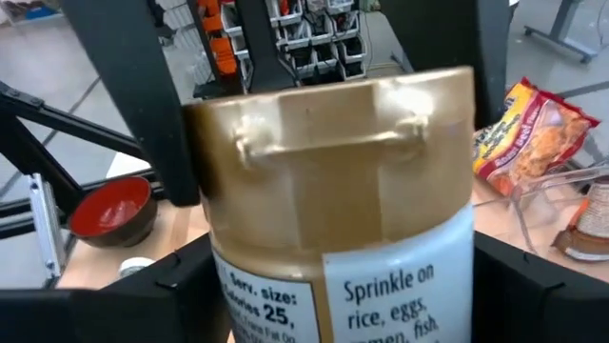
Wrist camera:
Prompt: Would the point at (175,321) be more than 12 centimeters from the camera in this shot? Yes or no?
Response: no

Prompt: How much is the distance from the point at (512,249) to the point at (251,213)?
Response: I'd say 6.5 centimeters.

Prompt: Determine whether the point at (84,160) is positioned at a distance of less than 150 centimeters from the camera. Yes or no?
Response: no

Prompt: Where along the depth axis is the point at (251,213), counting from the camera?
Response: The point at (251,213) sits about 5.3 centimeters away.

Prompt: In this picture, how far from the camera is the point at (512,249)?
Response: Estimated at 7.5 centimeters.

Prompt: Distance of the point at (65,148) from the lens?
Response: Estimated at 232.1 centimeters.

